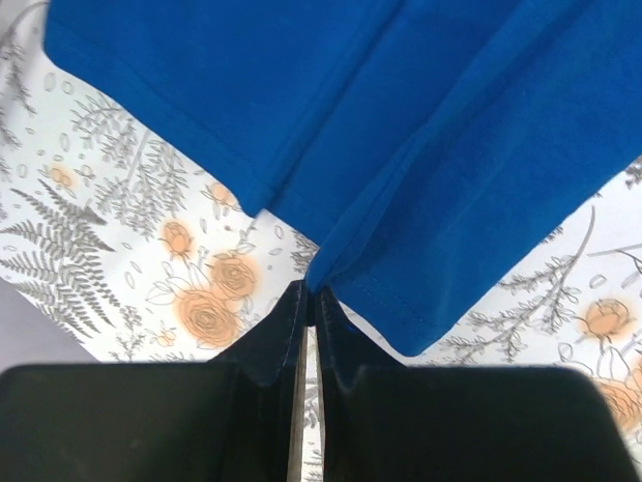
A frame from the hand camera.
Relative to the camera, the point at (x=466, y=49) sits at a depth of 15.3 cm.
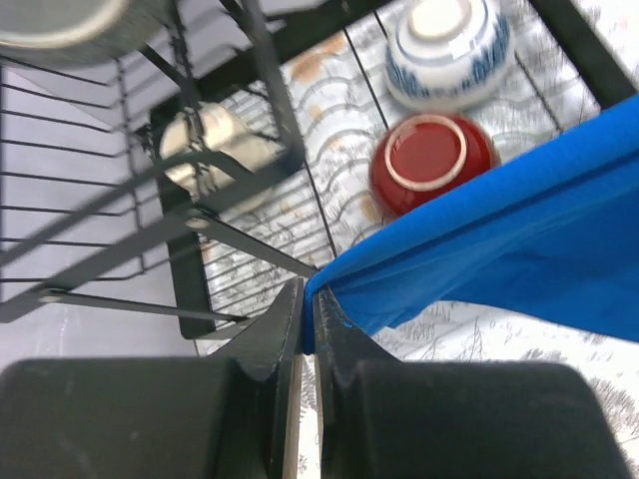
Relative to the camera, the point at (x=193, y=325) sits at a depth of 42.0 cm.
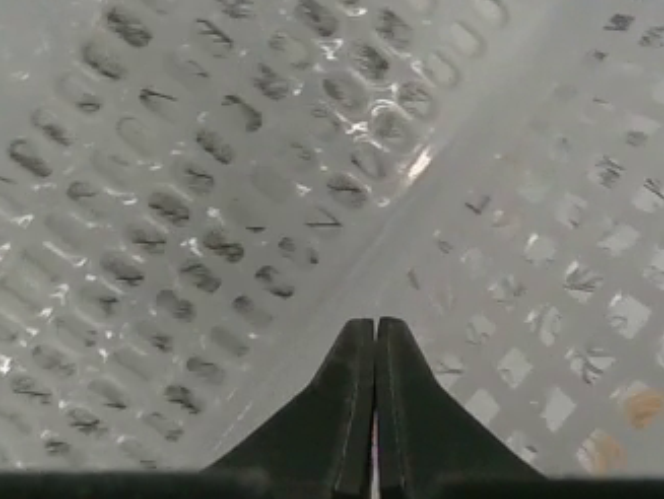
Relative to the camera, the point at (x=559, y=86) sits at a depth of 19.5 cm.
